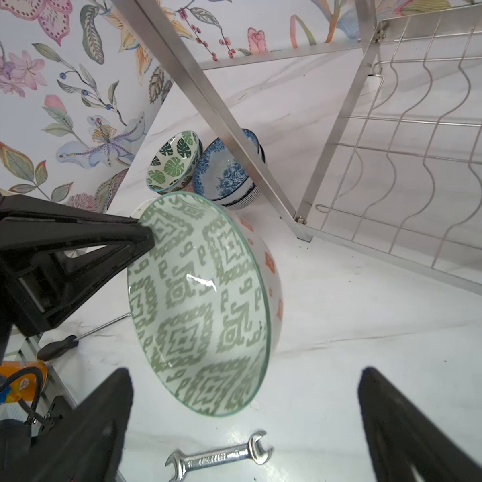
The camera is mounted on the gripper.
If the right half of the photo were blacked out, could you still see the part of the dish rack at pixel [474, 179]?
no
To set a sponge in the same half of the image as the part of the dish rack at pixel [474, 179], should the robot put it in the right or left half?
right
